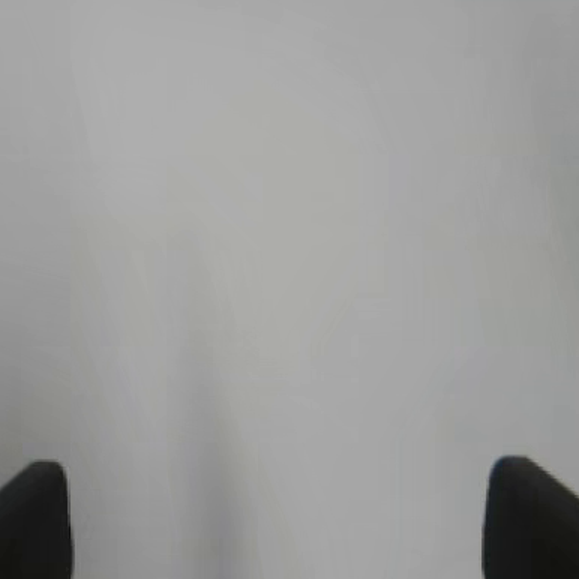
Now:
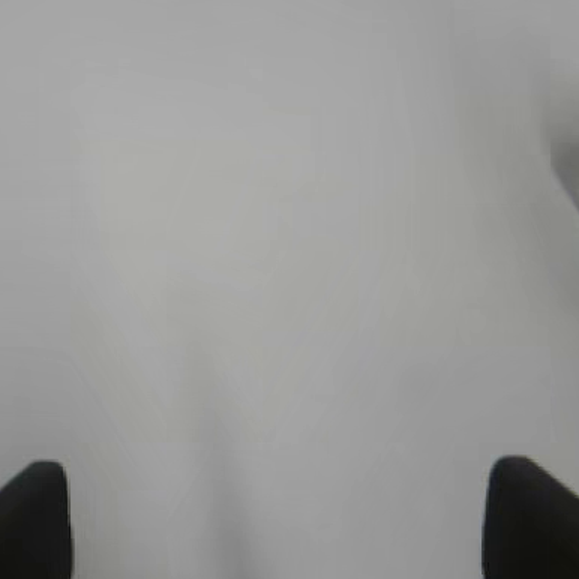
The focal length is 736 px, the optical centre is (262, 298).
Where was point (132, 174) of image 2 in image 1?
[141, 154]
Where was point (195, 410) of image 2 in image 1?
[204, 452]
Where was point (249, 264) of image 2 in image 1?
[272, 277]
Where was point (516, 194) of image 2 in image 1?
[578, 213]
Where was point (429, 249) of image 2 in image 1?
[477, 274]
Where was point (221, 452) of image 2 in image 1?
[231, 505]
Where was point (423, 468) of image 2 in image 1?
[458, 541]
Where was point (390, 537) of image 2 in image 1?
out of view
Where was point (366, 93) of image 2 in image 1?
[415, 74]
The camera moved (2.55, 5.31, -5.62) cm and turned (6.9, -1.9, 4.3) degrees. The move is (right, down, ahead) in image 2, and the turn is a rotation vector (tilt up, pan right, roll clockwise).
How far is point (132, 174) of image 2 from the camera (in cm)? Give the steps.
In image 1: (141, 154)
Lens distortion: small
With the camera's turn undone = (141, 154) rotated by (-6.9, 1.9, -4.3) degrees = (161, 253)
Shift in y = 253 - 174 = 79 px
Pixels from centre = 253 - 298 = -45 px
Depth = (focal length × move down - pixels from centre × move ahead) / shift = (736 × 5.31 - (-45) × (-5.62)) / 79 = (3908.16 - 252.9) / 79 = 3655.26 / 79 = 46.3 cm
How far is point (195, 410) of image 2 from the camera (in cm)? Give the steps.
In image 1: (204, 452)
Lens distortion: small
With the camera's turn undone = (204, 452) rotated by (-6.9, 1.9, -4.3) degrees = (242, 550)
Shift in y = 550 - 410 = 140 px
Pixels from centre = 550 - 298 = 252 px
Depth = (focal length × move down - pixels from centre × move ahead) / shift = (736 × 5.31 - 252 × (-5.62)) / 140 = (3908.16 - (-1416.24)) / 140 = 5324.4 / 140 = 38.0 cm
